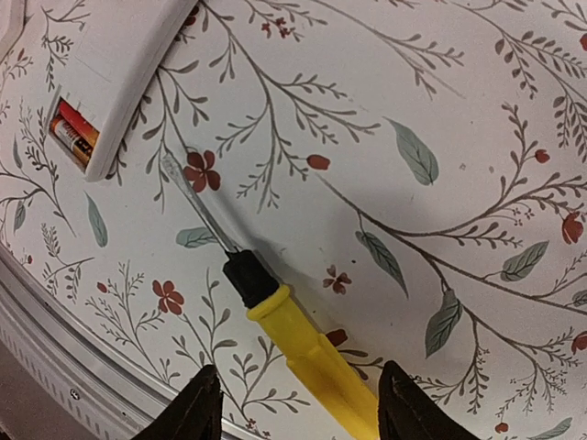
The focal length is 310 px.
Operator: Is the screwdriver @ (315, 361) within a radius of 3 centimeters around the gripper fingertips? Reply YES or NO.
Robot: YES
